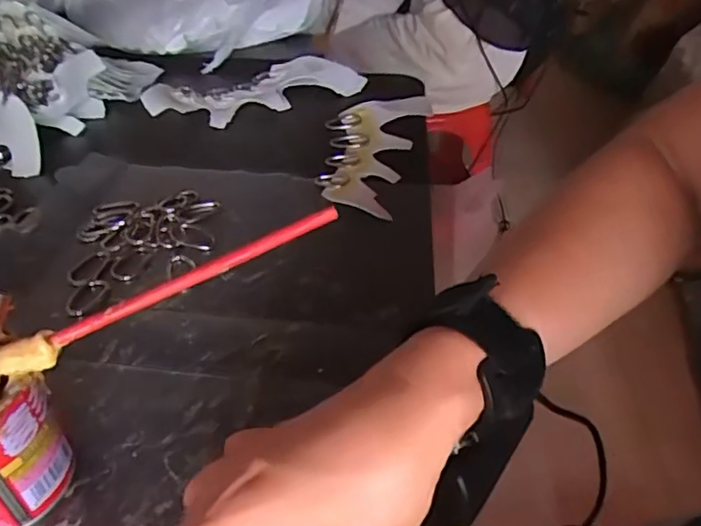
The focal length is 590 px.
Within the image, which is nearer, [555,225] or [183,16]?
[555,225]

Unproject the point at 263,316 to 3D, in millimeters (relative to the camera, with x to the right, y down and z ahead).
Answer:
(-53, 32, 360)

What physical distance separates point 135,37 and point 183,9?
0.205ft

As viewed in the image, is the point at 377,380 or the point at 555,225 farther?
the point at 555,225

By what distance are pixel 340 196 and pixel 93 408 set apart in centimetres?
22.7

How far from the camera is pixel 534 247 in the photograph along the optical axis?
0.832ft

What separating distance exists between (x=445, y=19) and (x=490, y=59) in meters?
0.124

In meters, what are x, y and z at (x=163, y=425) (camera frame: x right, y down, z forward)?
(-0.095, 0.083, 0.303)

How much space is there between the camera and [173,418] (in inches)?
12.04

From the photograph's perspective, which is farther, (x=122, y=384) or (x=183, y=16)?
(x=183, y=16)

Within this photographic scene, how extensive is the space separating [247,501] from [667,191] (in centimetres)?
21.6

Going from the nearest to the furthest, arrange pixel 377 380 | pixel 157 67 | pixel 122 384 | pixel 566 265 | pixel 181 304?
pixel 377 380 < pixel 566 265 < pixel 122 384 < pixel 181 304 < pixel 157 67

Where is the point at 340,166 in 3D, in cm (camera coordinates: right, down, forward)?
(-0.9, -7.9, 49.0)

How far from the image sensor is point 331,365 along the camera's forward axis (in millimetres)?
329

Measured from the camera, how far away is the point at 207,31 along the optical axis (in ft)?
2.174

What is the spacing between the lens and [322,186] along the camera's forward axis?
47.1 cm

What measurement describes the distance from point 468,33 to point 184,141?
0.837 m

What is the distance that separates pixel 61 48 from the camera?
55.3 cm

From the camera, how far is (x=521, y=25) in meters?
1.238

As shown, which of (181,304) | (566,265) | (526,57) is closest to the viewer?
(566,265)

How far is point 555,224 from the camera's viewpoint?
259mm

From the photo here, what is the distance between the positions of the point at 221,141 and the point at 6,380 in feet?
1.168

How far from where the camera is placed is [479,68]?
1.259m
